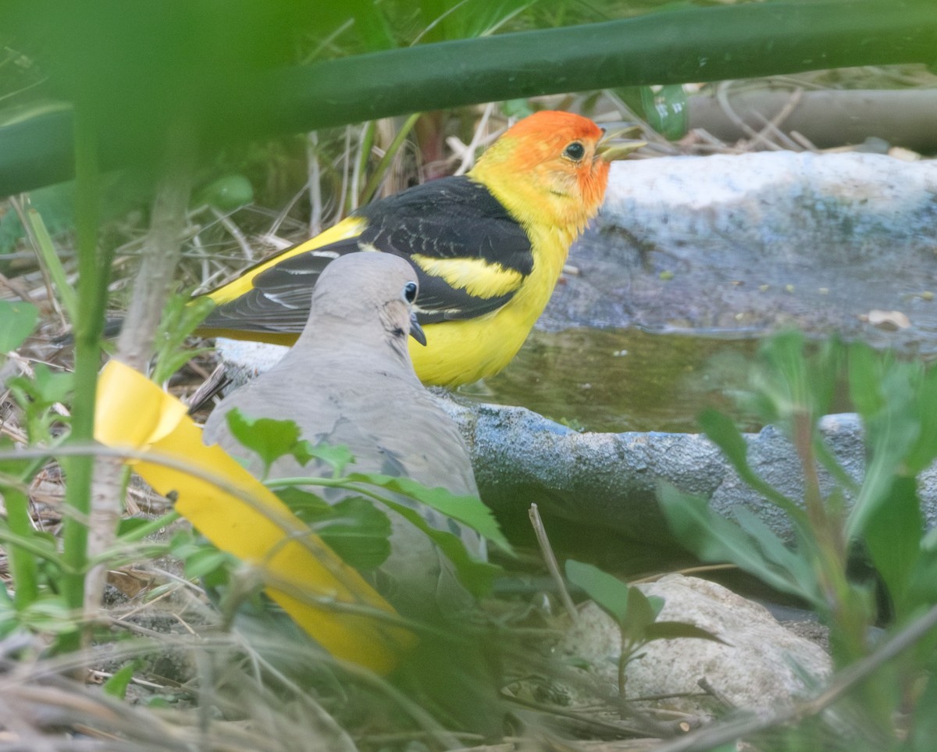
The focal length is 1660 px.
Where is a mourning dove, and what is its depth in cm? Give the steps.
Pixel: (366, 415)
Endpoints: (318, 280), (436, 615)
Size in pixels = sqrt((436 - 318)^2 + (615 - 280)^2) = 355 px
Real size: about 10.8 cm
Distance from the camera = focal length * real size / size in pixels = 1660 * 10.8 / 355 = 50.5 cm
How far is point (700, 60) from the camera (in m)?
0.322
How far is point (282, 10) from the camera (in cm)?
25.2
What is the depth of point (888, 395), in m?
0.358
